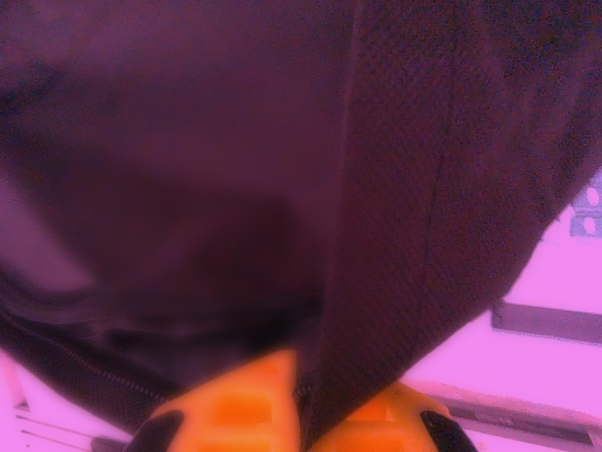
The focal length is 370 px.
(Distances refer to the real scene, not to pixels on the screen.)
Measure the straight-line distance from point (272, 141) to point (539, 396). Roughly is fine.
It comes to 10 inches.
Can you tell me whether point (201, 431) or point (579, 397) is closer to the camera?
Going with point (201, 431).
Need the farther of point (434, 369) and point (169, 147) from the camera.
Point (434, 369) sits farther back.
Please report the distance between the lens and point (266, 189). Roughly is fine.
Around 8 inches.
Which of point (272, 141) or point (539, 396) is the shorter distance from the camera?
point (272, 141)
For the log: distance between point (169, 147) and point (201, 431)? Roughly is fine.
Just about 7 inches.
